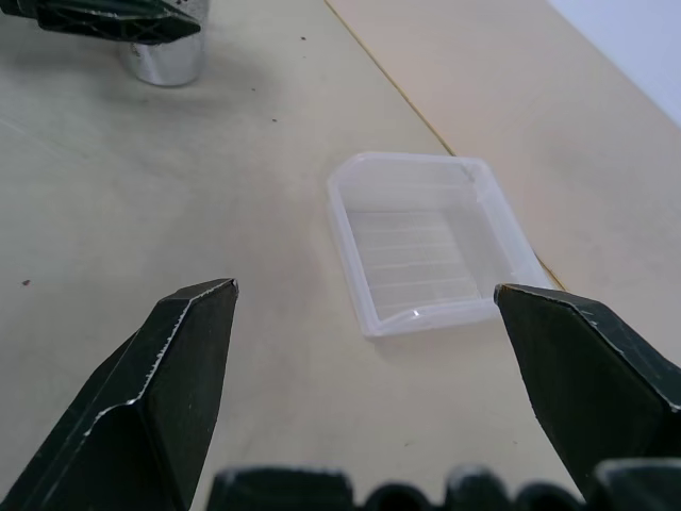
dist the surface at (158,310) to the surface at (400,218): 20.8 cm
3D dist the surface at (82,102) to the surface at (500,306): 24.5 cm
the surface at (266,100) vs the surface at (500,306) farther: The surface at (266,100)
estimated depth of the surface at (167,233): 20.9 cm
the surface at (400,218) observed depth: 26.5 cm
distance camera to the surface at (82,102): 23.3 cm
